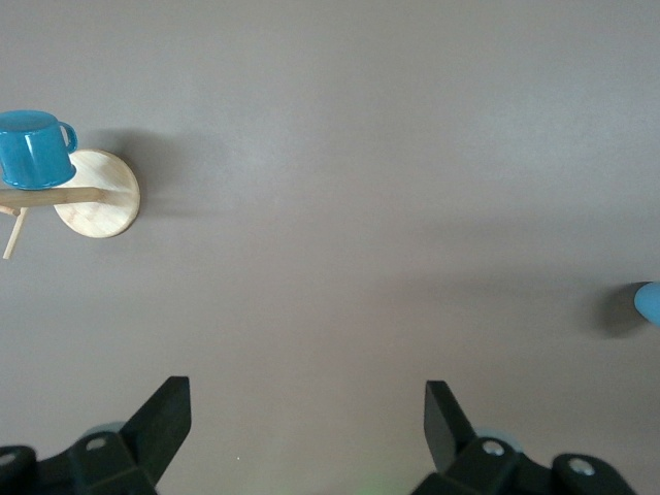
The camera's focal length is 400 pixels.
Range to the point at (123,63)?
about 564 mm
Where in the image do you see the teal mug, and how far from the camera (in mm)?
(34,149), 443 mm
